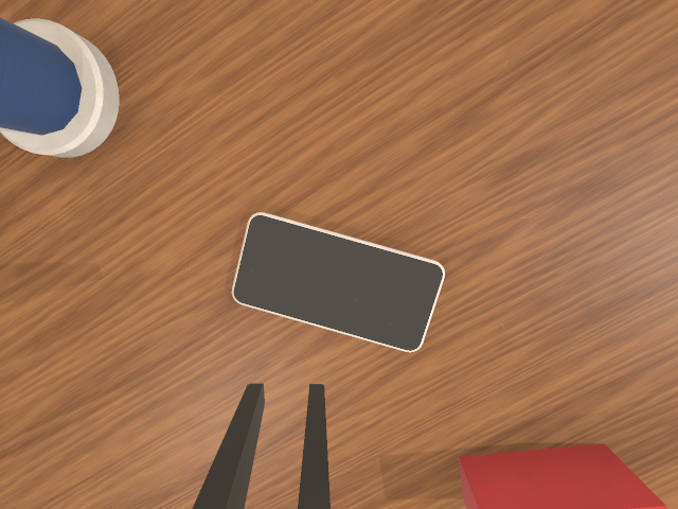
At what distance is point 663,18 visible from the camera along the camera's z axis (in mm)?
245

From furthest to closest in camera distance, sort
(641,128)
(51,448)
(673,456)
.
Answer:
(51,448), (673,456), (641,128)

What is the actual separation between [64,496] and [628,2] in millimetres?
580

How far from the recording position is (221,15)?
0.260 metres

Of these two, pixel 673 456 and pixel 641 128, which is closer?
pixel 641 128

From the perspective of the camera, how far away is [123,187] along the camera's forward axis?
0.924ft

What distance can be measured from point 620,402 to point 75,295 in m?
0.435

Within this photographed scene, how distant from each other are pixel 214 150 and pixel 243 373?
0.576ft

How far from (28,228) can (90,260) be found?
0.179 feet

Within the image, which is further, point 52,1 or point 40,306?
point 40,306

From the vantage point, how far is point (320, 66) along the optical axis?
0.261 meters

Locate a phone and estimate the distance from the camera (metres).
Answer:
(337, 282), 0.275 metres

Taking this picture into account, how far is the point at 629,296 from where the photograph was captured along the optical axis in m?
0.272

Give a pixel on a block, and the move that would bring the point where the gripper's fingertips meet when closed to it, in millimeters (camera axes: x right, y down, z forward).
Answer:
[553, 480], offset (170, 111, 131)

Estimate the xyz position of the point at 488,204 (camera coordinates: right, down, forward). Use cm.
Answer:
(10.9, -3.6, 26.8)

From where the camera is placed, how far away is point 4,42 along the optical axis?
19.9 centimetres

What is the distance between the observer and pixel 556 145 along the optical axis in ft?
0.853

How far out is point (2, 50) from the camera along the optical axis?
197 mm

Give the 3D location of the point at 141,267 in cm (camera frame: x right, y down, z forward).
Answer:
(-15.5, 1.0, 29.0)
